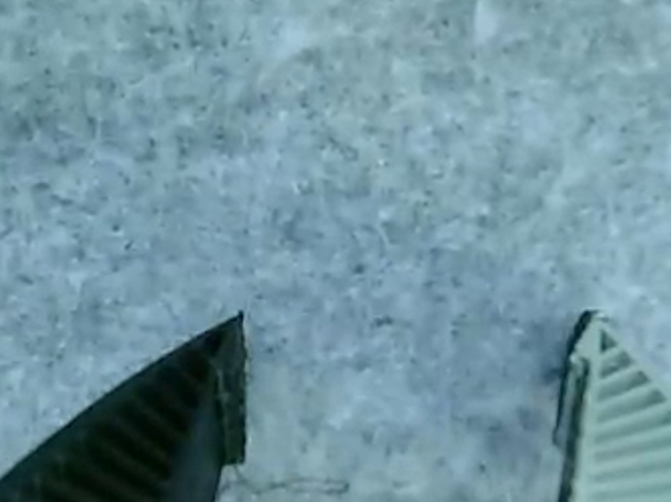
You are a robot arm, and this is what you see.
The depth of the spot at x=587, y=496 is 9.3 centimeters.
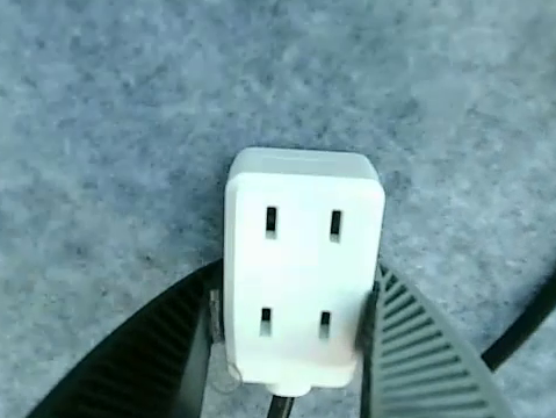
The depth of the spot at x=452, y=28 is 10.0 centimeters.
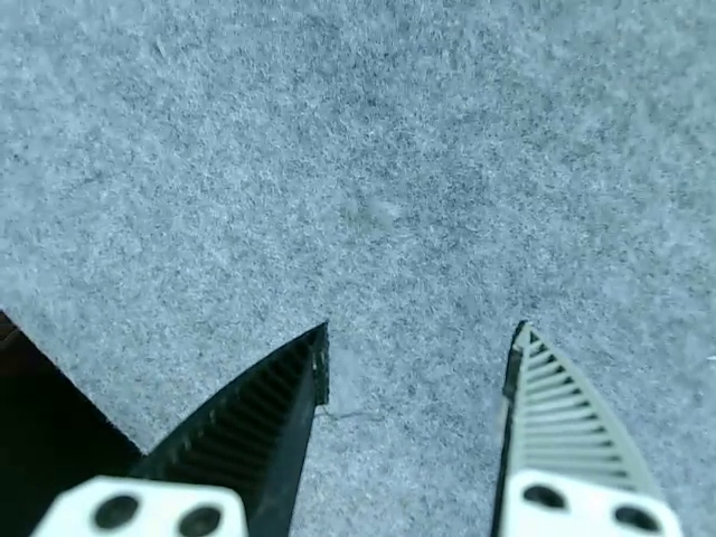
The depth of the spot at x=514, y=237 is 17.8 centimeters.
